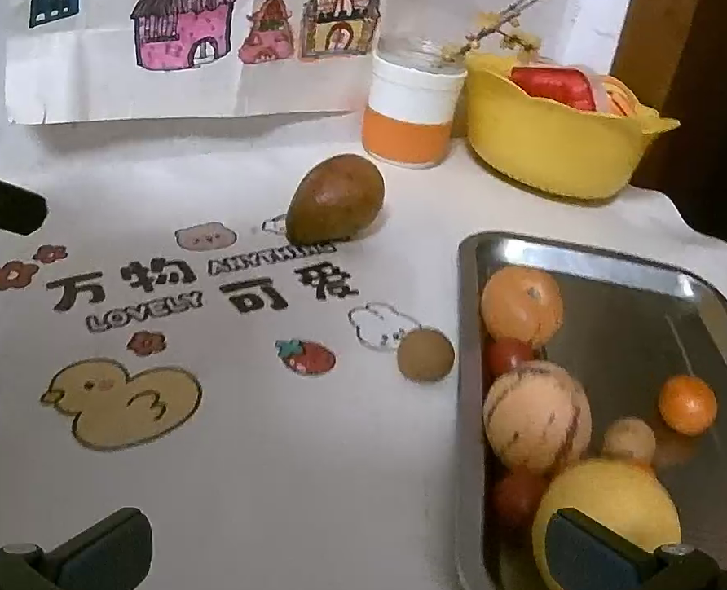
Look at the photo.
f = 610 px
how much behind the striped melon located at (538, 417) is the small round brown fruit located at (425, 356)
=> 2.3 inches
Compute the depth of the point at (689, 500) in camera coordinates.
=> 10.0 inches
the small tangerine located at (686, 405) further than 20 inches from cam
=> nope
What's the distance from my viewpoint to the brown pear-shaped fruit located at (336, 199)?
=> 14.8 inches
Please give distance of the yellow bowl located at (562, 148) from the small round brown fruit located at (425, 356).
=> 11.4 inches
Between the point at (425, 352) and the brown pear-shaped fruit located at (336, 199), how far is it?
=> 5.0 inches
How much farther away does the point at (388, 37) sit than the point at (424, 231)?
=> 3.2 inches
From the camera's point of view, is the orange-and-white jar located at (411, 112) or the point at (314, 306) farther away?
=> the orange-and-white jar located at (411, 112)
